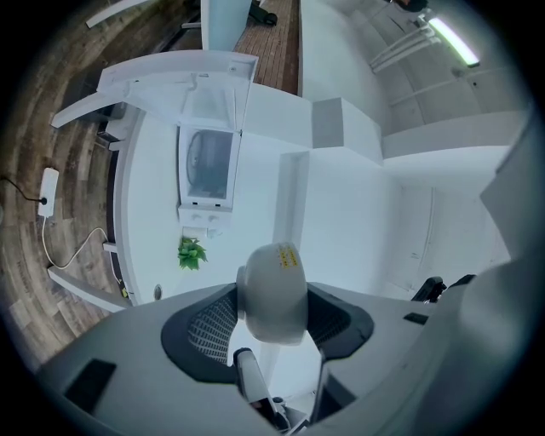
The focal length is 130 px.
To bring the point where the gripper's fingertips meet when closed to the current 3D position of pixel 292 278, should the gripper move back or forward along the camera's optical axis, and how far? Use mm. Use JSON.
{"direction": "back", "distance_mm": 20}

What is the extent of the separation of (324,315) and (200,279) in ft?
3.283

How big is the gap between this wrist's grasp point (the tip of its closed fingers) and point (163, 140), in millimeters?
479

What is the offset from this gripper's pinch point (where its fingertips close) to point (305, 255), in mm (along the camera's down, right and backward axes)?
(218, 226, -757)

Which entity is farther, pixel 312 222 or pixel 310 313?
pixel 312 222

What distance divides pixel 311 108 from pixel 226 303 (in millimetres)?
1093

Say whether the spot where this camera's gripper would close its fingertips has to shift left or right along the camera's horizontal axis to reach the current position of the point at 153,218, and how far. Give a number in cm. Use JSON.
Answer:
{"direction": "left", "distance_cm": 36.9}

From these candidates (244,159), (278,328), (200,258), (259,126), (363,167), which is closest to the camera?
(278,328)

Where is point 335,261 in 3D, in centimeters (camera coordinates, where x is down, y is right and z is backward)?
(36.3, 52.4, -97.3)

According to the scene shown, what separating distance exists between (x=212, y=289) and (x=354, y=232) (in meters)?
1.198

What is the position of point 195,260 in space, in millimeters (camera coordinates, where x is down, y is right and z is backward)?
(213, -380, -566)

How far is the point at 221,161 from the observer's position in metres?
0.675

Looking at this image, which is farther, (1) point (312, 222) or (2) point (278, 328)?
(1) point (312, 222)

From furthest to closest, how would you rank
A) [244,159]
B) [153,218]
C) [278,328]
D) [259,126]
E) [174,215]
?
[244,159] > [259,126] > [174,215] > [153,218] > [278,328]

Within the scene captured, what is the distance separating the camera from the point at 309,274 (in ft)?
2.968

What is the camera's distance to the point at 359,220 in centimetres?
100.9

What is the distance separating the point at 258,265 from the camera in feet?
0.313

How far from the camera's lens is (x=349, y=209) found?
94.9 centimetres

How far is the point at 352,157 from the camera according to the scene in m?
0.759

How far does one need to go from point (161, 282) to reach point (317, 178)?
97.9 centimetres

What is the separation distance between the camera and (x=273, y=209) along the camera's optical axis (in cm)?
91.5

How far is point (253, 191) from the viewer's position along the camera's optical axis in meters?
0.854

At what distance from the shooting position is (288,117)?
68.0 centimetres

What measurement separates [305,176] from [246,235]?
0.570m

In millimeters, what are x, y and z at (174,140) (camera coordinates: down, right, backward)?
(-278, -350, -352)

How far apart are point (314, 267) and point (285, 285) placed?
944mm

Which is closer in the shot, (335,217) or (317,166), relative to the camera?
(317,166)
